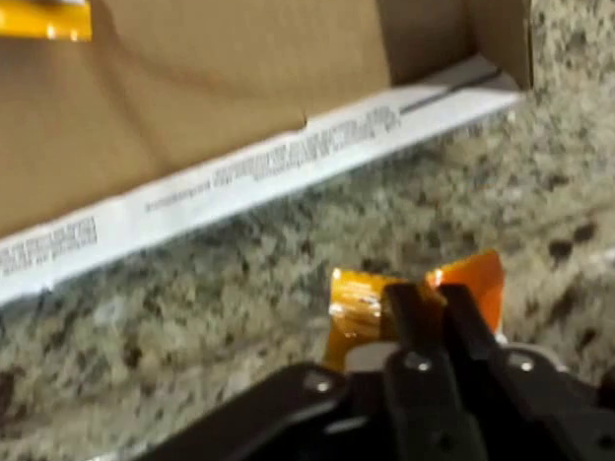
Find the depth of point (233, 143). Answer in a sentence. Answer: It's 30.5 cm away.
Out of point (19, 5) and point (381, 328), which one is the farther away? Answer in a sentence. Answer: The farther one is point (19, 5).
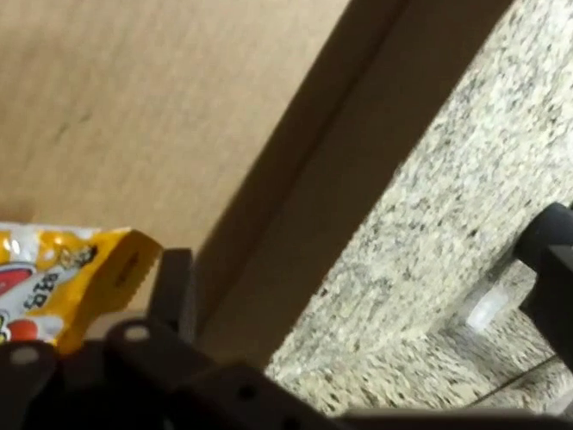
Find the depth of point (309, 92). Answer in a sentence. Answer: It's 25.1 cm away.
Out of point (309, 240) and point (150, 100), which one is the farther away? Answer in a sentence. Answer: The farther one is point (309, 240).
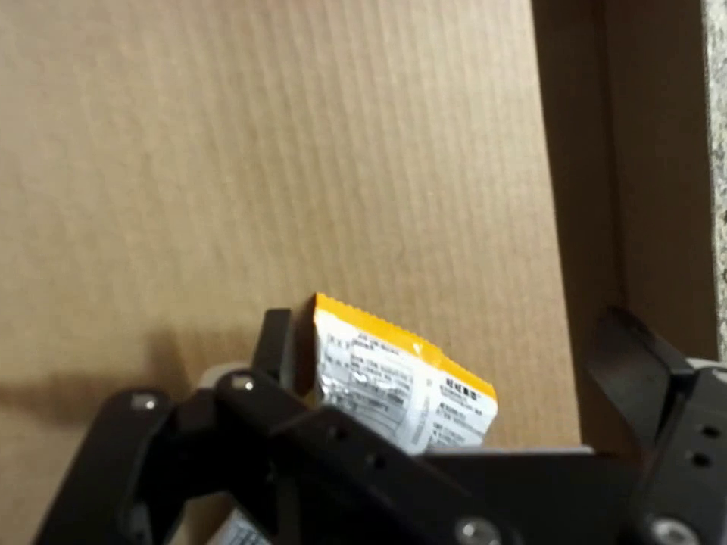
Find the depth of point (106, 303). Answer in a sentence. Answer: It's 15.3 cm away.
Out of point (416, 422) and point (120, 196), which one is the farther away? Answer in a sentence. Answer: The farther one is point (416, 422).
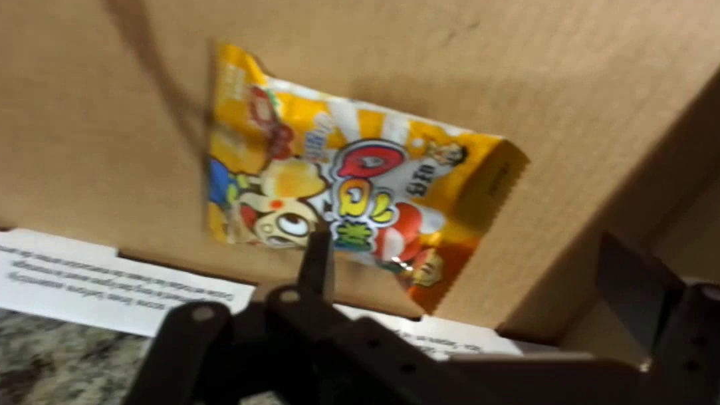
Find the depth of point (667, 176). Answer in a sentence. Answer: It's 19.6 cm away.
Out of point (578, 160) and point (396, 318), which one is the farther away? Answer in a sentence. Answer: The farther one is point (396, 318).
